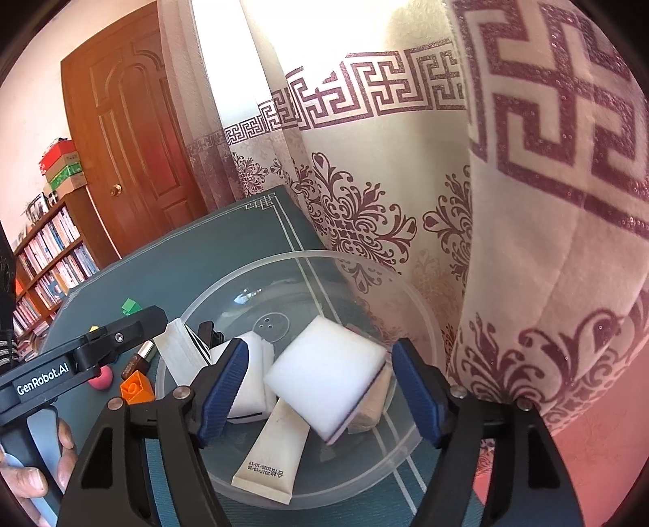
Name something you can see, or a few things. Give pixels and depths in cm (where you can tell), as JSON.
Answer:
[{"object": "tan packet", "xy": [373, 401]}, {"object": "cream tube", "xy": [272, 446], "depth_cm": 11.5}, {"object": "clear bowl", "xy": [260, 284]}]

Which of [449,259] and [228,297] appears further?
[228,297]

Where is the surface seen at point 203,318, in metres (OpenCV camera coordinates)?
(-0.115, 0.041, 0.223)

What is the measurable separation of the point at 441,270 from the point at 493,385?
0.16 meters

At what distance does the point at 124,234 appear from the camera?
115.9 cm

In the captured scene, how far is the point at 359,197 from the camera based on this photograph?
0.18m

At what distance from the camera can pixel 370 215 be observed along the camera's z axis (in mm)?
191

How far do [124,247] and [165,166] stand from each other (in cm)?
56.9

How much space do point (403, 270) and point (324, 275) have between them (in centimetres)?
8.4

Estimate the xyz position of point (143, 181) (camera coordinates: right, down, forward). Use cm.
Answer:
(-100.1, -54.1, 107.7)

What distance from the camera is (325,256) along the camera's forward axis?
25.0 centimetres

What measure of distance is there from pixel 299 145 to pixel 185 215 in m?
1.29

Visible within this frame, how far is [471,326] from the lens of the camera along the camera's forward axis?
0.256 feet

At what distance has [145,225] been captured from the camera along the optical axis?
1196mm

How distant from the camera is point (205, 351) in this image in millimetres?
172

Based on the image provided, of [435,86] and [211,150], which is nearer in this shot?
[435,86]

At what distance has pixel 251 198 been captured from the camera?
0.57 m

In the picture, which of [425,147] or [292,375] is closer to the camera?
[292,375]
